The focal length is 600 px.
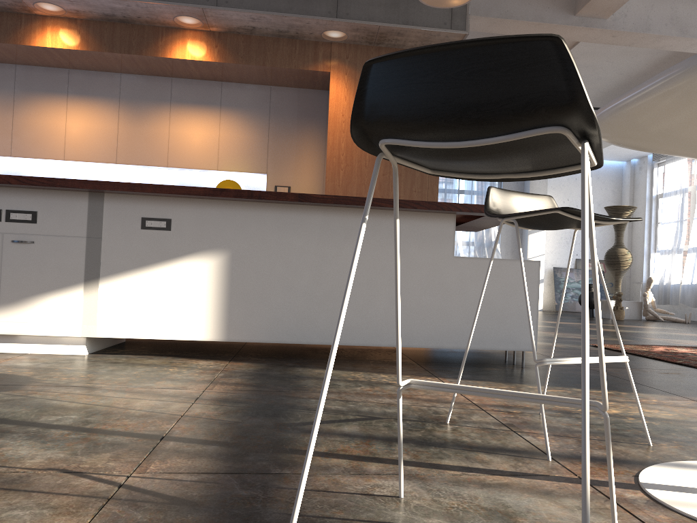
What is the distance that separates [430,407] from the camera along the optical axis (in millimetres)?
2348

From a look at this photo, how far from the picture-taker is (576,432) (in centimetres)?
204

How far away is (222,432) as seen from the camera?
1823 mm

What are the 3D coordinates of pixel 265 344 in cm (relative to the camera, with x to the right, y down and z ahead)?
(-79, 51, 439)

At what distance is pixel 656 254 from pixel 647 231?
906 millimetres

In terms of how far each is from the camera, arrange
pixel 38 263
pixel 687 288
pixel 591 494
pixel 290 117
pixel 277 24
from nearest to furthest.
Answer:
1. pixel 591 494
2. pixel 38 263
3. pixel 277 24
4. pixel 290 117
5. pixel 687 288

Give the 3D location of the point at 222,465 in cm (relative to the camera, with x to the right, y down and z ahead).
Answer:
(-38, 48, 151)

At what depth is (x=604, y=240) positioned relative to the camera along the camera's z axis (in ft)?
51.8

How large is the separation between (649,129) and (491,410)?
1.26 m

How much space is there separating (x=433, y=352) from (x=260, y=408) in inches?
91.1

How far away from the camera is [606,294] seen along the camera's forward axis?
2028 mm

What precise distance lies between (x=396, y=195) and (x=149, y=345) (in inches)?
130

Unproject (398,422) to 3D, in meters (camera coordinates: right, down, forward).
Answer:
(0.05, 0.31, 1.28)

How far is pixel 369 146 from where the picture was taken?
3.48 feet

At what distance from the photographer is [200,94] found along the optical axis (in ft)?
19.7

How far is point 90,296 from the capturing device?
3.34m

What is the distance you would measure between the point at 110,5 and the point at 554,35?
5276mm

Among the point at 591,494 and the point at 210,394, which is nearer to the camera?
the point at 591,494

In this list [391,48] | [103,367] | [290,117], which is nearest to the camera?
[103,367]

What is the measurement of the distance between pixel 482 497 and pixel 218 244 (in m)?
2.45

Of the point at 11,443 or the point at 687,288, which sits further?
the point at 687,288

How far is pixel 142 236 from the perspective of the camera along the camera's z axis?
338 centimetres

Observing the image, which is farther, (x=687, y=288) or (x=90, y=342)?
(x=687, y=288)
